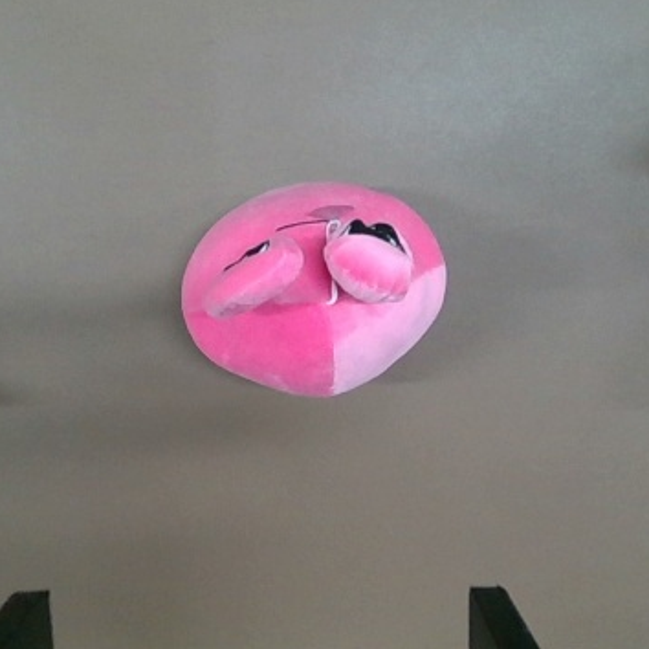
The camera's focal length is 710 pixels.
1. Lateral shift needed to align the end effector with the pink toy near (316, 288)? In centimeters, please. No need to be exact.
I'd say 2 centimeters to the right.
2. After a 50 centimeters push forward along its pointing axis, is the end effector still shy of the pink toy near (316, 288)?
No
